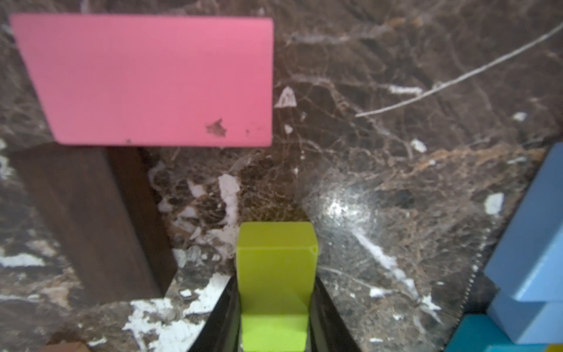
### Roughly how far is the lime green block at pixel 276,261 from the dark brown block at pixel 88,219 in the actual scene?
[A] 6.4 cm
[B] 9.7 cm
[A]

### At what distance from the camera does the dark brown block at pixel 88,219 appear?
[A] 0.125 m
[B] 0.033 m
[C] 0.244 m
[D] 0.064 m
[D]

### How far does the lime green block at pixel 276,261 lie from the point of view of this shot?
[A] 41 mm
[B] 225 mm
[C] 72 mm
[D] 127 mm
[C]

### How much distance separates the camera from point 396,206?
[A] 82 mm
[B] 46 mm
[A]

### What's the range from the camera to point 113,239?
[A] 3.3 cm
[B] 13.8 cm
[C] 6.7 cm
[C]

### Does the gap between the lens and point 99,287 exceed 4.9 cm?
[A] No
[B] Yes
[B]

